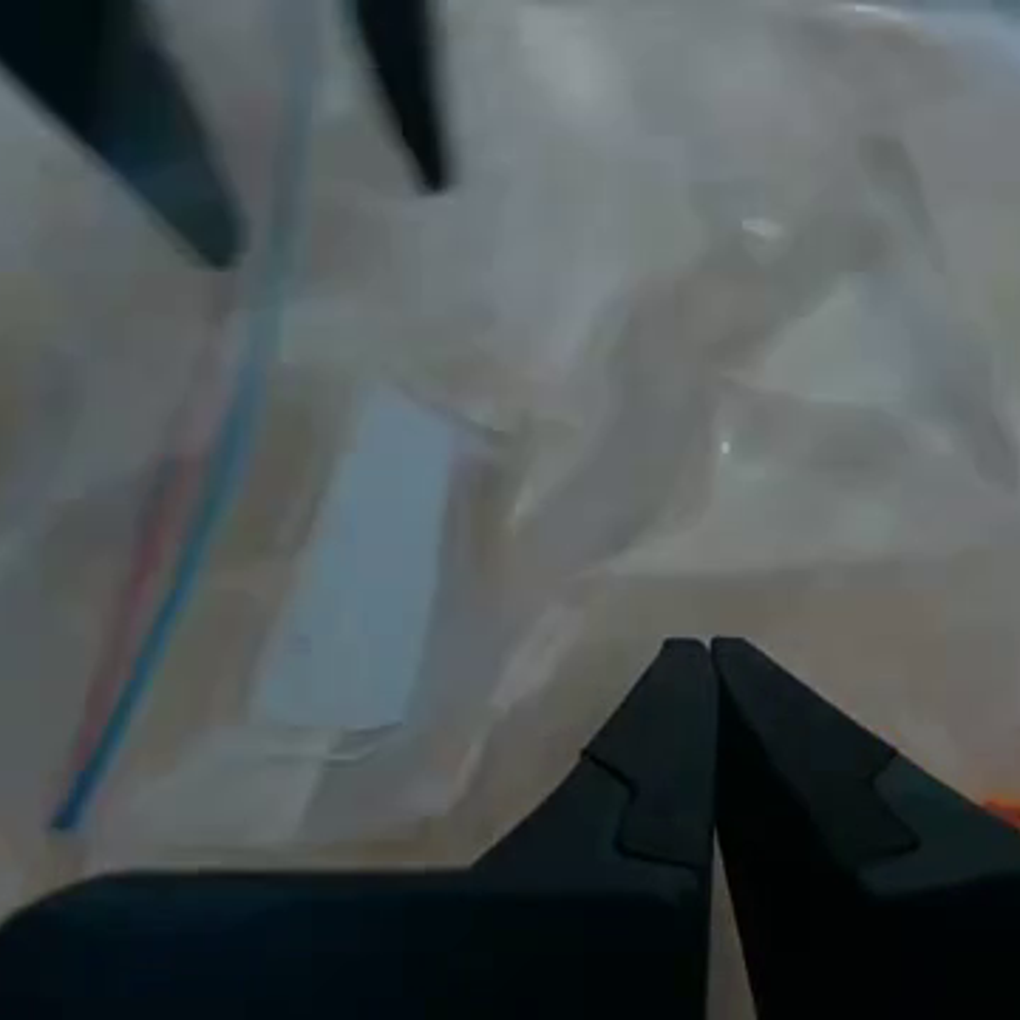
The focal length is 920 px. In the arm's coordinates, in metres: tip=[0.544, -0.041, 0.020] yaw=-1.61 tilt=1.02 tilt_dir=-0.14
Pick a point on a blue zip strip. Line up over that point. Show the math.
Blue zip strip: at (228, 457)
Where the gripper would land: (697, 723)
Offset right in the image: about -0.067 m
Offset up in the image: about 0.034 m
Image right, in the arm's axes = (cos(yaw), sin(yaw)) = (cos(-1.61), sin(-1.61)) = (-0.039, -0.999)
Image up, in the arm's axes = (-sin(yaw), cos(yaw)) = (0.999, -0.039)
Move = offset right * image right + offset up * image up = -0.067 * (-0.039, -0.999) + 0.034 * (0.999, -0.039) = (0.037, 0.066) m
Goal = tip + move = (0.544, -0.041) + (0.037, 0.066) = (0.581, 0.025) m
Distance to move = sqrt(0.037^2 + 0.066^2) = 0.076 m
Lined up before the move (within 0.02 m)? 0.076 >= 0.02, so no
